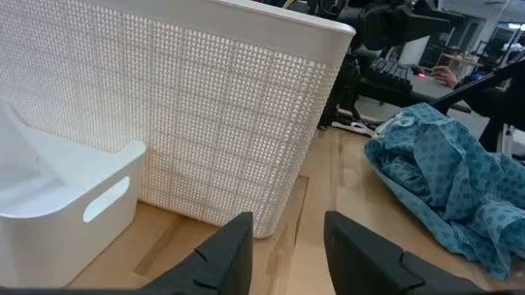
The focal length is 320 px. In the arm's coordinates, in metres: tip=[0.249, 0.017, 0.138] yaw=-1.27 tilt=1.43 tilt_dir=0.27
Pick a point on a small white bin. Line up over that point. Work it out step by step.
Small white bin: at (28, 204)
Going straight down, the gripper lands: below the image
Error right in the image ≈ -0.218 m
Error up in the image ≈ 0.169 m
Image right, in the arm's axes = (cos(yaw), sin(yaw)) = (cos(-1.27), sin(-1.27)) = (0.296, -0.955)
Image up, in the arm's axes = (-sin(yaw), cos(yaw)) = (0.955, 0.296)
Move = error right * image right + error up * image up = -0.218 * (0.296, -0.955) + 0.169 * (0.955, 0.296) = (0.097, 0.258) m
Goal = tip + move = (0.249, 0.017) + (0.097, 0.258) = (0.346, 0.275) m
Distance to move = sqrt(0.097^2 + 0.258^2) = 0.276 m
Lined up before the move (within 0.02 m)? 0.276 >= 0.02, so no
